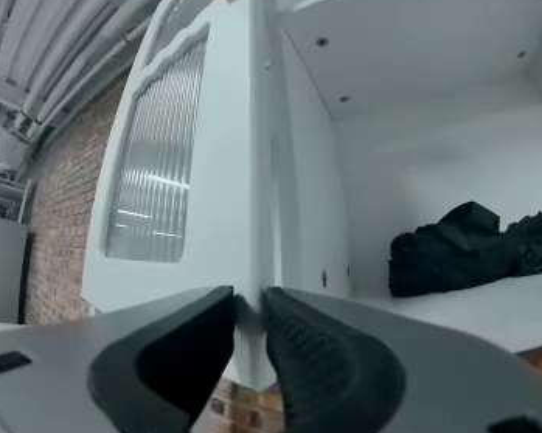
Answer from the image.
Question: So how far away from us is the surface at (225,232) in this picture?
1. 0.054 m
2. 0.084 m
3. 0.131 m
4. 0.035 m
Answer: 3.

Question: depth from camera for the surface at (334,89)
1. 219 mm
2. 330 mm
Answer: 2.

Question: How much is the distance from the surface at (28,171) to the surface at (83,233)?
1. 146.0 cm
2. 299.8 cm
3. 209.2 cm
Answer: 2.

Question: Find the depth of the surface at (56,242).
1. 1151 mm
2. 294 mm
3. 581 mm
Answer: 1.

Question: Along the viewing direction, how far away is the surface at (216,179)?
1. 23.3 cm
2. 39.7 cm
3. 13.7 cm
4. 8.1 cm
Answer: 3.

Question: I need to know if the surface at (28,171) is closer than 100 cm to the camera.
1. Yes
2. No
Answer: 2.

